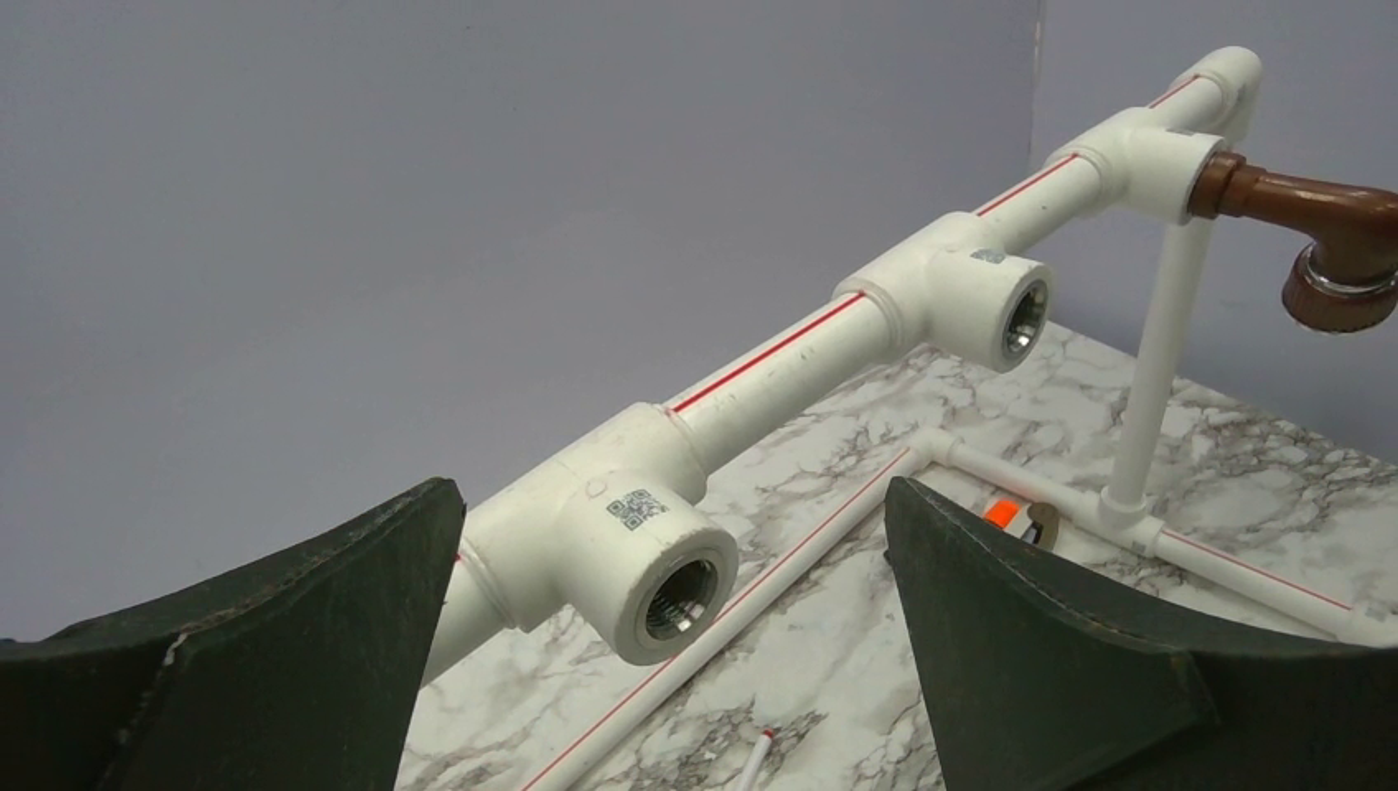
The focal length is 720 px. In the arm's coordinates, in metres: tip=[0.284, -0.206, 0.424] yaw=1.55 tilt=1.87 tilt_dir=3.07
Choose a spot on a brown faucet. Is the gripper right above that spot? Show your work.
Brown faucet: at (1342, 284)
Going straight down, the gripper lands at: (705, 633)
Offset right in the picture ≈ 0.254 m
Offset up in the picture ≈ 0.142 m
Picture right, in the arm's axes = (cos(yaw), sin(yaw)) = (cos(1.55), sin(1.55)) = (0.021, 1.000)
Picture up, in the arm's axes = (-sin(yaw), cos(yaw)) = (-1.000, 0.021)
Move = offset right × picture right + offset up × picture up = 0.254 × (0.021, 1.000) + 0.142 × (-1.000, 0.021) = (-0.137, 0.257) m
Target = tip + move = (0.284, -0.206) + (-0.137, 0.257) = (0.147, 0.051) m
Length of the move = √((-0.137)² + 0.257²) = 0.291 m
Lined up (within 0.02 m)? 0.291 ≥ 0.02, so no
